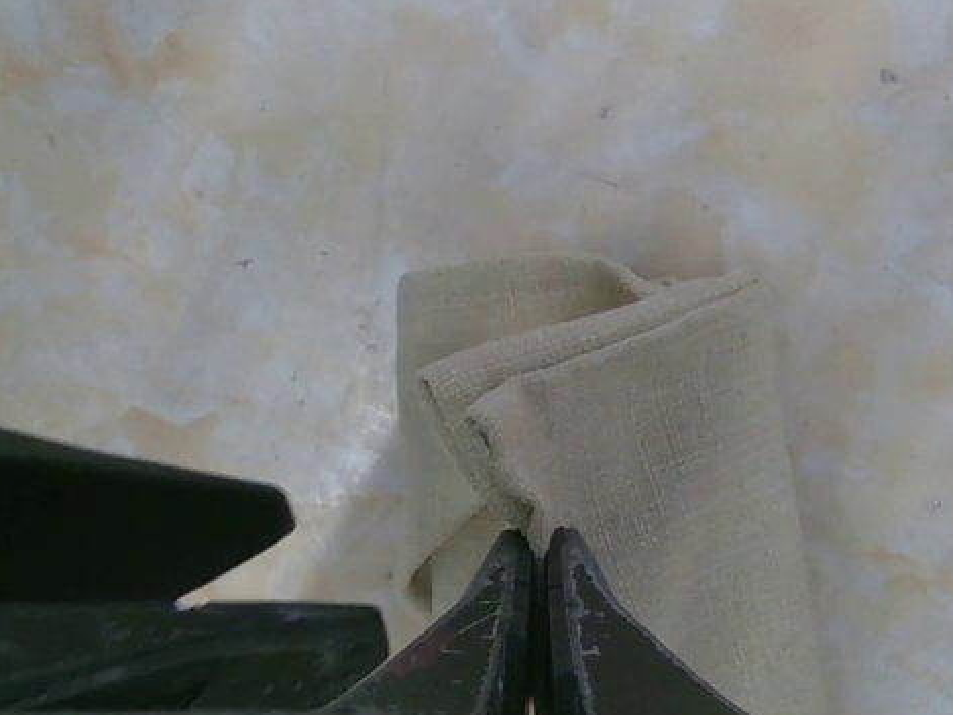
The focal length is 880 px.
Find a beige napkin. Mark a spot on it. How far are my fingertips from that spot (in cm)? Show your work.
Where the fingertips would meet: pixel (545, 547), depth ≈ 14.9 cm
Beige napkin: pixel (589, 400), depth ≈ 15.5 cm
Forward = object depth - fingertip depth = 15.5 - 14.9 = 0.6 cm
Right of the fingertips ≈ 0.8 cm
Down from the fingertips ≈ -2.5 cm
Straight-line distance = sqrt(forward^2 + right^2 + down^2) = sqrt(0.6^2 + 0.8^2 + (-2.5)^2) = 2.7 cm
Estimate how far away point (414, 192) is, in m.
0.220
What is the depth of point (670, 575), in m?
0.172
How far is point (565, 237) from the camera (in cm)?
21.0
